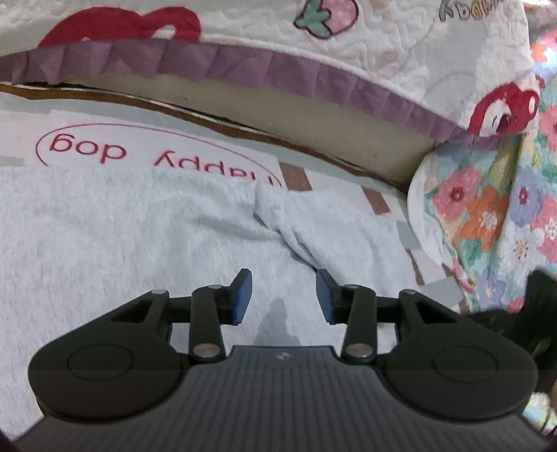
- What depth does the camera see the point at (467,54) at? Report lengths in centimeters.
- About 26.8 cm.
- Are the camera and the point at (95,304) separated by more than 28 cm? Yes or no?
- No.
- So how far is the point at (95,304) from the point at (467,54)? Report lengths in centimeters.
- About 54.2 cm.
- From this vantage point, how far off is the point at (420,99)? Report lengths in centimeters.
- About 32.9 cm.
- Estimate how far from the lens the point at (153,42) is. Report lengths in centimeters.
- About 19.5 cm.
